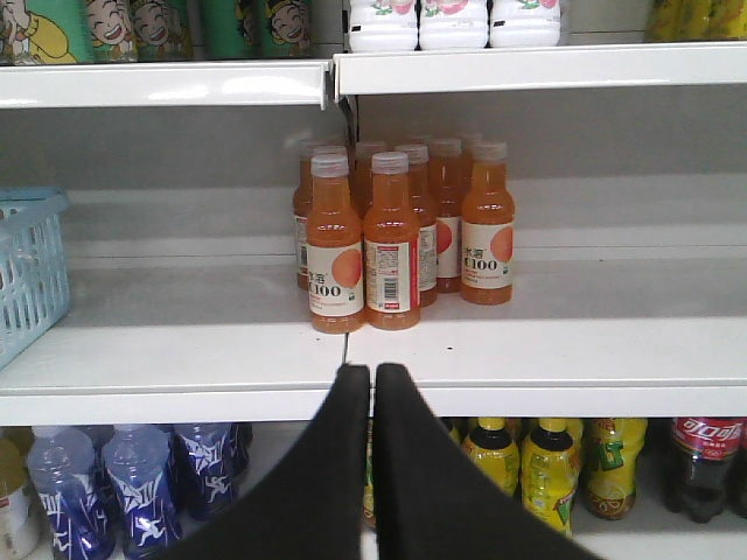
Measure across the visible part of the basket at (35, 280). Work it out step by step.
Physical size: about 18.7 cm
Edges: (35, 188), (35, 340)
Size in pixels = 340 - 188 = 152 px
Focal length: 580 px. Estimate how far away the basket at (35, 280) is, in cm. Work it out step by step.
Distance from the camera = focal length * physical size / size in pixels = 580 * 18.7 / 152 = 71.4 cm
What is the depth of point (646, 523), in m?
0.76
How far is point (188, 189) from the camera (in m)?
0.85
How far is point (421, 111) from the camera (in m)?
0.81
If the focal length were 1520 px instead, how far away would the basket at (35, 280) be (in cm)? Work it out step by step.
Distance from the camera = focal length * physical size / size in pixels = 1520 * 18.7 / 152 = 187.0 cm
